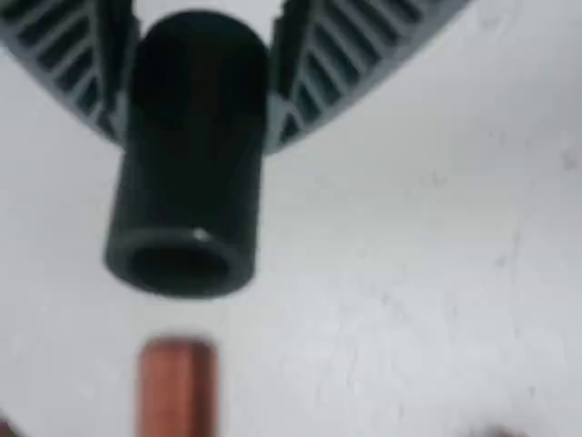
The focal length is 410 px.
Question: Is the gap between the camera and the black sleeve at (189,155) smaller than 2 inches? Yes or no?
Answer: no

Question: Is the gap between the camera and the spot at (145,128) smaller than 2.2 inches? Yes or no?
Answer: no

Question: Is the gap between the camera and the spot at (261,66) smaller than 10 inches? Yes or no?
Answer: yes

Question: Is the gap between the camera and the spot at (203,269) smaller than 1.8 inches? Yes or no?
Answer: no

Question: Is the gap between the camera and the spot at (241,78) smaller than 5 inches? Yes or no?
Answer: yes

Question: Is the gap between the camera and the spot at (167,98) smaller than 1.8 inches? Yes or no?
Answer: no

